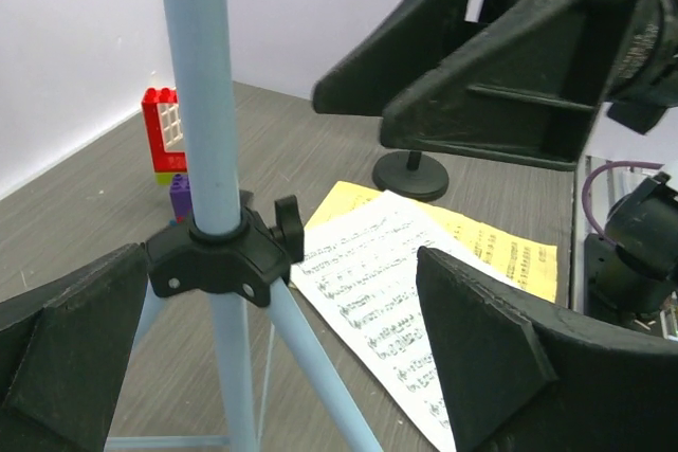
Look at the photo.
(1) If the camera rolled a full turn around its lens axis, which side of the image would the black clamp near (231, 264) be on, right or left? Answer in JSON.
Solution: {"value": "left"}
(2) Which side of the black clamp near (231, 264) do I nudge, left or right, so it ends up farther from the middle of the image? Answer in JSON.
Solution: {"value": "right"}
